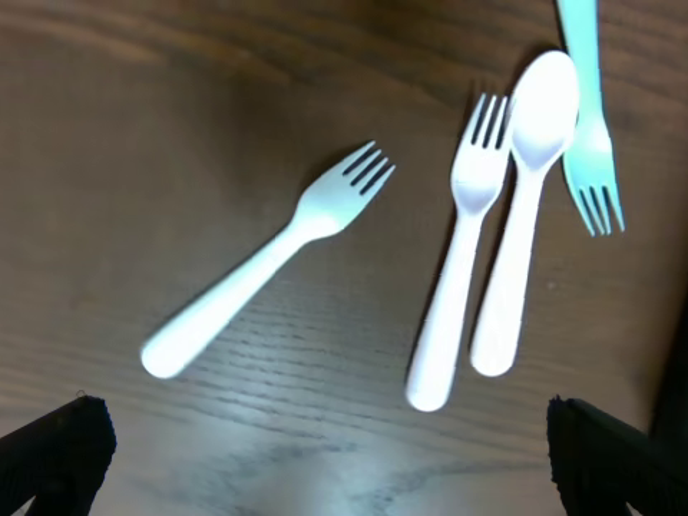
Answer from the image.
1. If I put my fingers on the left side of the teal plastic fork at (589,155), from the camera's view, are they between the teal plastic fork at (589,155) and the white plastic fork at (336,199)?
yes
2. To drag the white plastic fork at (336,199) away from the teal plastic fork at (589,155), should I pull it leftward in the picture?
yes
